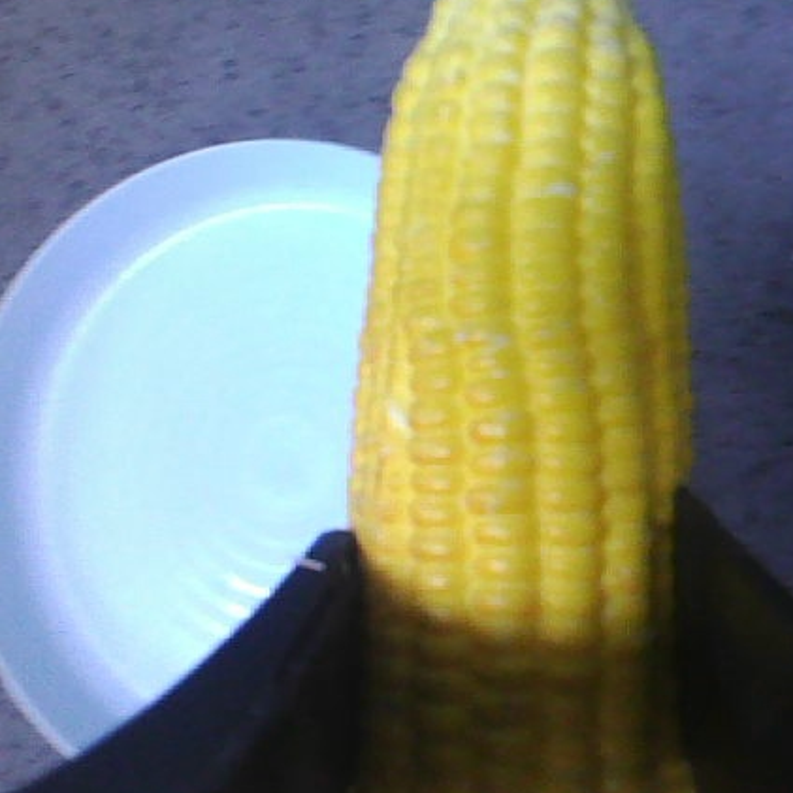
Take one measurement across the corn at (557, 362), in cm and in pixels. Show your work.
Real span ≈ 4.1 cm
Endpoints: (361, 364), (687, 362)
Span in pixels = sqrt((687 - 361)^2 + (364 - 362)^2) = 326 px
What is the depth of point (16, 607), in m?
0.261
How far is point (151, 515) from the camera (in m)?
0.271
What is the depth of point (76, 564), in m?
0.270
